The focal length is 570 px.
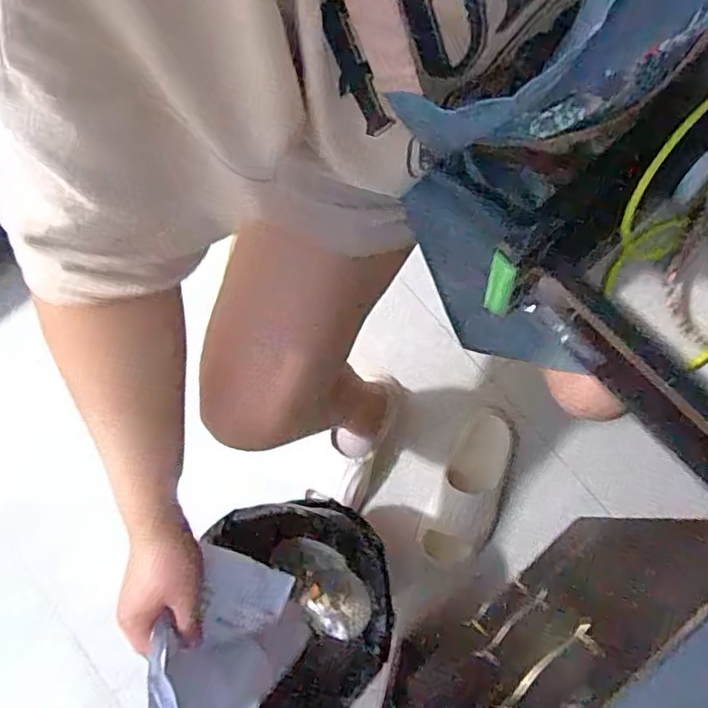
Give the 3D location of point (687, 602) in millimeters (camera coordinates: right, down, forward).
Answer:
(245, 182, 383)

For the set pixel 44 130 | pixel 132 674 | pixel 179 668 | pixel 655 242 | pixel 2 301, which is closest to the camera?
pixel 44 130

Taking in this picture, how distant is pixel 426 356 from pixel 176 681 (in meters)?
0.661

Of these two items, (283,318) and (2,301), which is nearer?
(283,318)

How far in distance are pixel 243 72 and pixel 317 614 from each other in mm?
808

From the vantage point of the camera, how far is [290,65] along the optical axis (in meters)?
0.246

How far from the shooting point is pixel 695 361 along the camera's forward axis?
399mm

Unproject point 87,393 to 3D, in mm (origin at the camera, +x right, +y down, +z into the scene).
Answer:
(-179, 29, 418)

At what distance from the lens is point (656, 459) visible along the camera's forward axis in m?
0.803

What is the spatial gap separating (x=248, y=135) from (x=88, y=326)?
201 millimetres

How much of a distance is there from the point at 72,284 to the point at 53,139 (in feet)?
0.388

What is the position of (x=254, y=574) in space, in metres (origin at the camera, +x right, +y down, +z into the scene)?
(-0.096, 0.219, 0.567)

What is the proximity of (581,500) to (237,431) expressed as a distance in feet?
1.939

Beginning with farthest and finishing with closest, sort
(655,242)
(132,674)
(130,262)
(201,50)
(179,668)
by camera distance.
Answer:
(132,674), (179,668), (655,242), (130,262), (201,50)

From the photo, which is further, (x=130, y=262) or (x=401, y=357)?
(x=401, y=357)

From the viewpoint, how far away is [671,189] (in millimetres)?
417

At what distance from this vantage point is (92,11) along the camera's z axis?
21.7 centimetres

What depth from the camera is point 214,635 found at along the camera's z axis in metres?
0.523

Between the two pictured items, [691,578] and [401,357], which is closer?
[691,578]

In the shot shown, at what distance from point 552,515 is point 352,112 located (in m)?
0.770

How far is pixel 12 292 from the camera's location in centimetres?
113.7

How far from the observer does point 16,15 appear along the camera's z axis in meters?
0.213

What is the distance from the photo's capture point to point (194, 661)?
494mm
